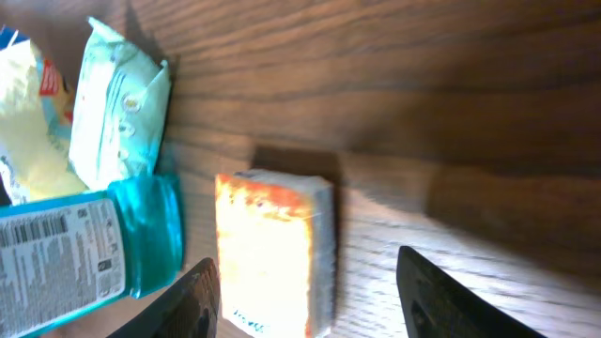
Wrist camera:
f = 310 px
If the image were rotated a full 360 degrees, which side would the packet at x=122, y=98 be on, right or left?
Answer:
left
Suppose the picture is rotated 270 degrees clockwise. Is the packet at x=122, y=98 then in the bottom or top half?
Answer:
bottom
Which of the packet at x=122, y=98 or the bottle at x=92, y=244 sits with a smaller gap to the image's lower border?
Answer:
the bottle
